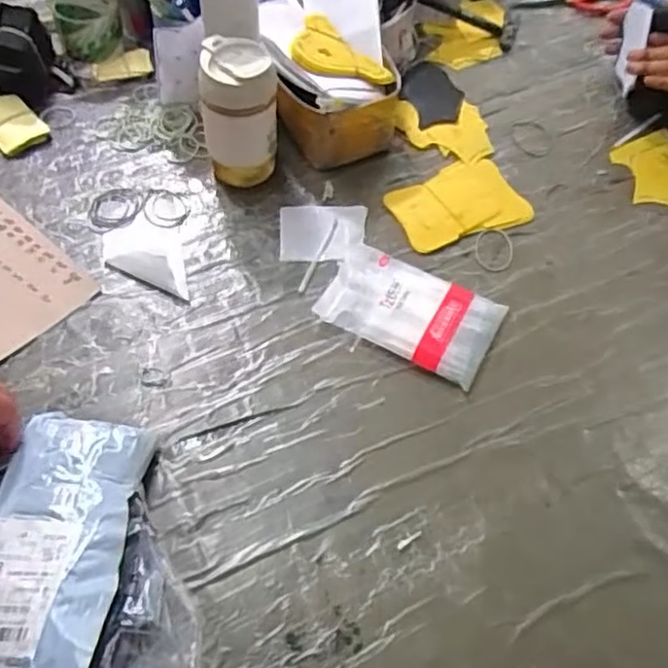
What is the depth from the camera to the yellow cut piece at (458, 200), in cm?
80.8
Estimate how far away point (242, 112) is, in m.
0.730
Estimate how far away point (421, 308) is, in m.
0.691
